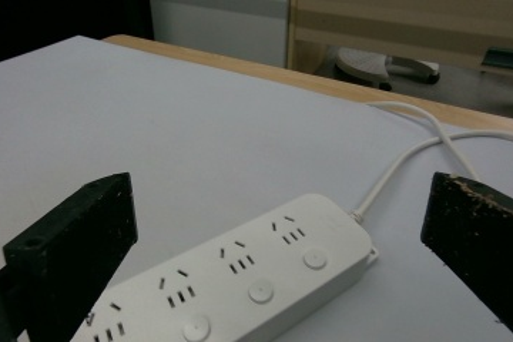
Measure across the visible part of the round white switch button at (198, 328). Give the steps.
Actual size ≈ 1.5 cm
Opposite edges: (183, 328), (210, 328)
Size in the image = 210 − 183 = 27 px
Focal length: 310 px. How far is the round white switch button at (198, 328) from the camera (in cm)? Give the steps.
Depth = focal length × actual size / size in the image = 310 × 1.5 / 27 = 17.2 cm
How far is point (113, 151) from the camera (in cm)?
33.4
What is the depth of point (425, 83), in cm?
161.8
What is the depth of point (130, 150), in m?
0.335
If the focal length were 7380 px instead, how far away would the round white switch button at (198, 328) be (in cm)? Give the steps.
Depth = focal length × actual size / size in the image = 7380 × 1.5 / 27 = 410.0 cm
